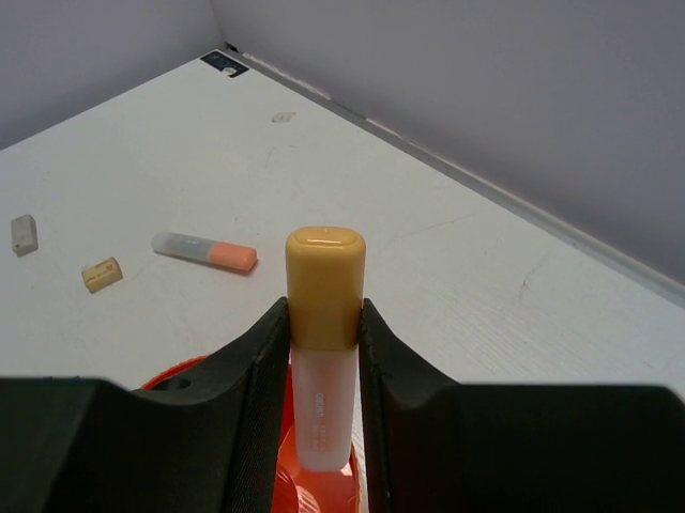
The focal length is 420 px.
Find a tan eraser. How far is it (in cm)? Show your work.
Location: (101, 274)
Opposite edges: (84, 283), (119, 266)
Apparent size = √((119 - 84)² + (283 - 266)²) = 39 px
Real size ≈ 3.6 cm
Depth = focal length × real size / apparent size = 420 × 3.6 / 39 = 38.8 cm
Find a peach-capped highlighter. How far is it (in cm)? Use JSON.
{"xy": [231, 255], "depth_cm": 39.9}
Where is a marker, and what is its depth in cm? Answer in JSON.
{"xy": [203, 250], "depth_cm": 41.1}
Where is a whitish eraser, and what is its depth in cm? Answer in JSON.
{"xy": [23, 234], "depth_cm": 46.1}
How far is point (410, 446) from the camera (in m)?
0.050
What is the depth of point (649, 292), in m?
0.346
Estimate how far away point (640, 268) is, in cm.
37.2
